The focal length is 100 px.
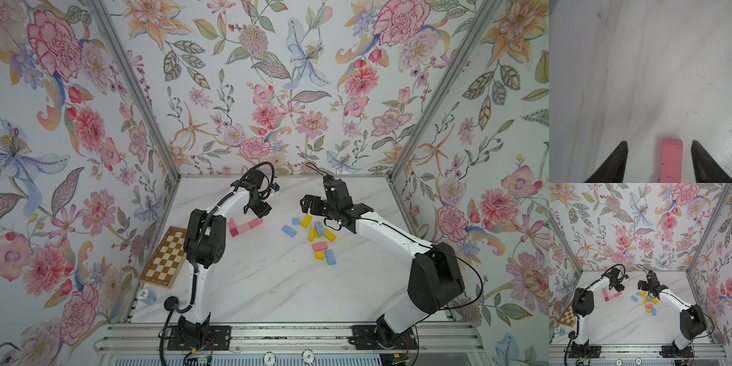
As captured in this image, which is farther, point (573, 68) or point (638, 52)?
point (573, 68)

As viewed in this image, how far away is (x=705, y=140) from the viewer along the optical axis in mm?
131

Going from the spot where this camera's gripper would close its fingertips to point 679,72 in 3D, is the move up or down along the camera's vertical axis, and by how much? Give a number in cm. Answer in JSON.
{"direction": "up", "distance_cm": 7.4}

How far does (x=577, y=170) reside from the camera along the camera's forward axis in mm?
200

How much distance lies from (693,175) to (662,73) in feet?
0.482

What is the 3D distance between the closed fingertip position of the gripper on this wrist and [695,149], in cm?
3.2

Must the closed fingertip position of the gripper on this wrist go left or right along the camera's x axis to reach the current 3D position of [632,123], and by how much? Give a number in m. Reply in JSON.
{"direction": "left", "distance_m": 0.029}

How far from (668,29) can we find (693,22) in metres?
0.034

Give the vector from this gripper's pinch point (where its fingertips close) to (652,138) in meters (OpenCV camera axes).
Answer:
(0.000, 0.017, 0.060)

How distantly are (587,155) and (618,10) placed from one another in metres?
0.224

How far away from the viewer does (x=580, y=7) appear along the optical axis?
185 mm

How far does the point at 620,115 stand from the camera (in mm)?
170

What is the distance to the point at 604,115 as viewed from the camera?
7.04 inches

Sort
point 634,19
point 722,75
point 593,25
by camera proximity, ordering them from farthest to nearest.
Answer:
point 593,25 > point 634,19 > point 722,75

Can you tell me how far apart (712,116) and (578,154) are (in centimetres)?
22.2

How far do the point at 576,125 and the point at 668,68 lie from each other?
0.176 m

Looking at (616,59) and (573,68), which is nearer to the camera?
(616,59)

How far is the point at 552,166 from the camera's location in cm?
21.6

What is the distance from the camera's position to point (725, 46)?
117mm

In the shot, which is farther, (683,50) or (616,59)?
(616,59)

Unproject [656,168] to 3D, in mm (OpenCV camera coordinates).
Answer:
(25, 109, 156)

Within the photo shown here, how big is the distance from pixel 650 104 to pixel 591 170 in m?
0.145

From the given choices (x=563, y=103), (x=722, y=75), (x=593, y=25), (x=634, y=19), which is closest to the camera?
(x=722, y=75)

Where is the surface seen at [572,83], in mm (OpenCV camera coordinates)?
(-110, -12, 196)

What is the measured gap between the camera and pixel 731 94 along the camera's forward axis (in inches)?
4.59

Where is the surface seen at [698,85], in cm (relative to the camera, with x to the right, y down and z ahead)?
(8.0, -0.8, 13.0)

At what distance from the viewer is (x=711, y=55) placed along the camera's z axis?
0.402ft
